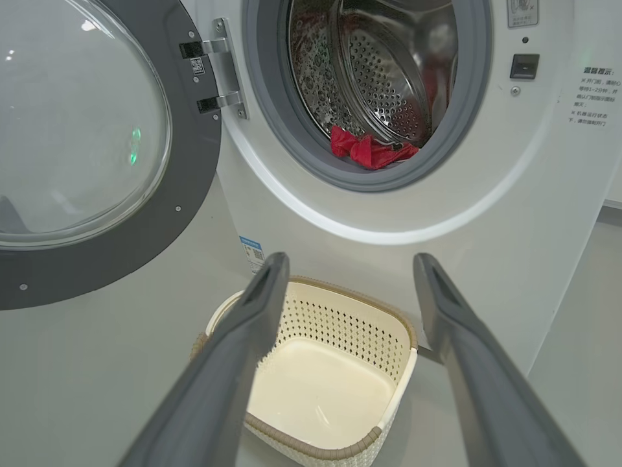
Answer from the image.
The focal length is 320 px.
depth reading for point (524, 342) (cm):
38
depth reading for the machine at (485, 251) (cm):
35
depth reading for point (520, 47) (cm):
25
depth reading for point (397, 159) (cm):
47
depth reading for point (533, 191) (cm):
29
